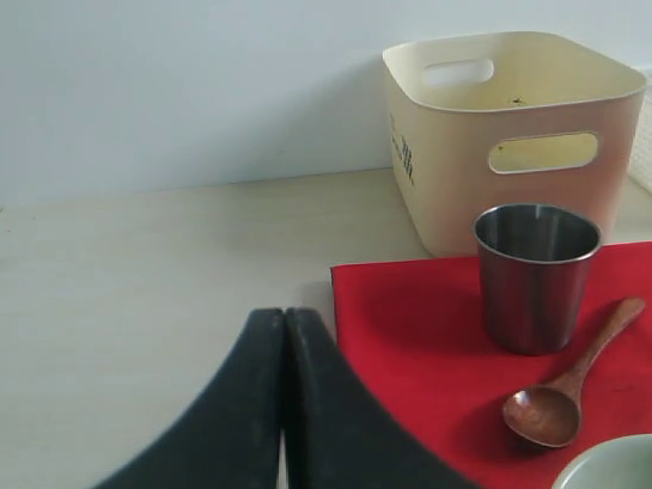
| the cup at column 537, row 248 span | 0.096m |
| far object the cup at column 537, row 248 vs the wooden spoon | The cup |
